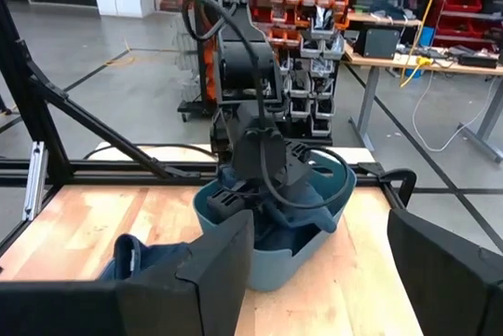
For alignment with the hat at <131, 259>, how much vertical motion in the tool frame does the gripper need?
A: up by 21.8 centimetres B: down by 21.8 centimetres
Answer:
B
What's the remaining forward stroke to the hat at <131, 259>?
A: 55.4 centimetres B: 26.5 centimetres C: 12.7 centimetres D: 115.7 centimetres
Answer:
B
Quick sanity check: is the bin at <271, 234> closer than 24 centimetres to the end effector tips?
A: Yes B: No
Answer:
B
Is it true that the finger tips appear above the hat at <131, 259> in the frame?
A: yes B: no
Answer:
A
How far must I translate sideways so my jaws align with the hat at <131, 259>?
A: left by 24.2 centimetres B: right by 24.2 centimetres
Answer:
A
